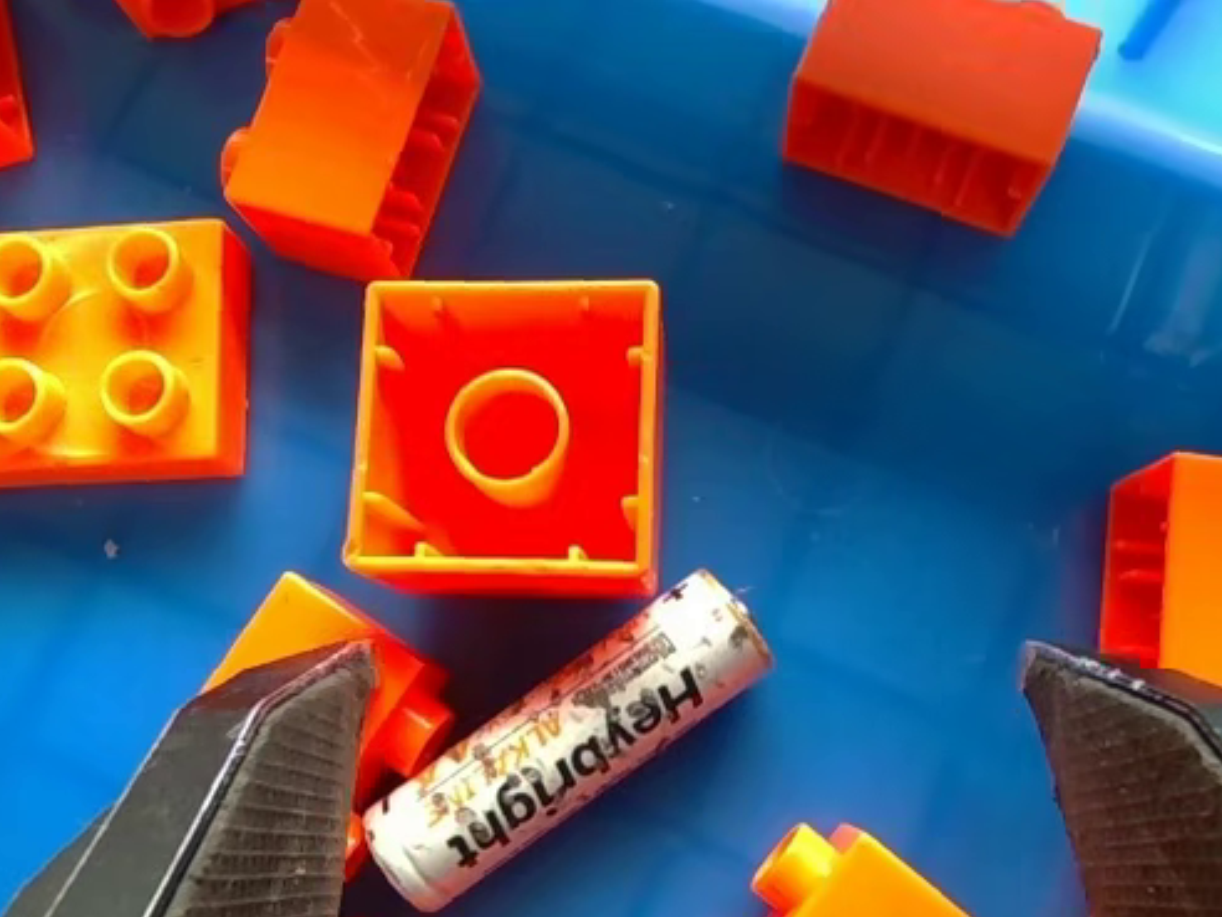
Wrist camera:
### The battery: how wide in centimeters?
1.4 cm

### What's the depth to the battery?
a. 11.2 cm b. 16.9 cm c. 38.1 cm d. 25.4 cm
a

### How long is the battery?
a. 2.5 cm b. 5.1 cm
b

